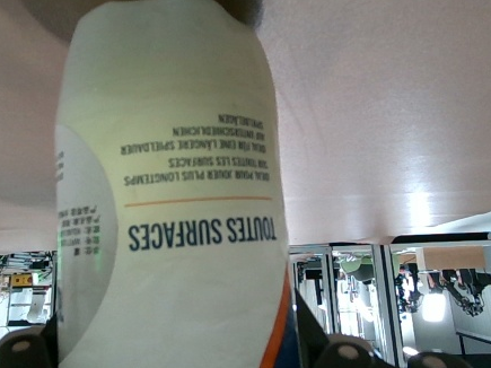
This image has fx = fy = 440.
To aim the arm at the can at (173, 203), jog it zero inches left and two inches up.
